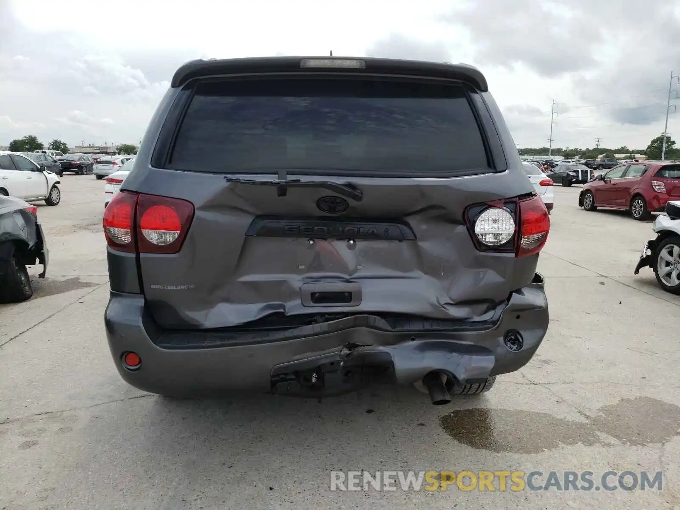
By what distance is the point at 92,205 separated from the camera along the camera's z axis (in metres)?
17.0

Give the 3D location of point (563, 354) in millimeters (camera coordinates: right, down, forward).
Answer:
(1897, 841, 4262)

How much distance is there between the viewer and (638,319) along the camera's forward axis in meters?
5.24

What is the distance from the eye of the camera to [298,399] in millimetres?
3357

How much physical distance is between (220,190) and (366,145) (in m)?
0.72

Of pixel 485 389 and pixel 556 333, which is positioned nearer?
pixel 485 389

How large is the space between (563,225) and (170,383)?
12.6 metres

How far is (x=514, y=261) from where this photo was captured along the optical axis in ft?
7.98

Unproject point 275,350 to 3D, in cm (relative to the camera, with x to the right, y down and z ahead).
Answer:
(-29, 43, 226)

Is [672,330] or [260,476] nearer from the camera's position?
[260,476]

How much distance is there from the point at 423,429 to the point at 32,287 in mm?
5636

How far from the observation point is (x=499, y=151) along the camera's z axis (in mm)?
2500

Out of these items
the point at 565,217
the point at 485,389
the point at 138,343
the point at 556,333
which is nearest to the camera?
the point at 138,343

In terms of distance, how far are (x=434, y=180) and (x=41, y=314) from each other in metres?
4.80

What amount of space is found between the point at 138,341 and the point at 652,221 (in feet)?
49.9

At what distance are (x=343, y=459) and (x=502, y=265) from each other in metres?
1.34

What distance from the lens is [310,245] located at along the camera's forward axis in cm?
235

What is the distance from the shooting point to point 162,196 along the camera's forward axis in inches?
89.8

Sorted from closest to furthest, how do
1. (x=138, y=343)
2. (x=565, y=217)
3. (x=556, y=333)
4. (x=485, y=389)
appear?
(x=138, y=343), (x=485, y=389), (x=556, y=333), (x=565, y=217)

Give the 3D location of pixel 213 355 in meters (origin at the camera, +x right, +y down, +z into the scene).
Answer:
(-0.57, 0.45, 2.26)

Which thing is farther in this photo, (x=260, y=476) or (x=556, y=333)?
(x=556, y=333)

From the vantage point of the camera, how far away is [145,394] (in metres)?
3.52

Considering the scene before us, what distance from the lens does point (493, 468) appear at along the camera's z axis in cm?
266
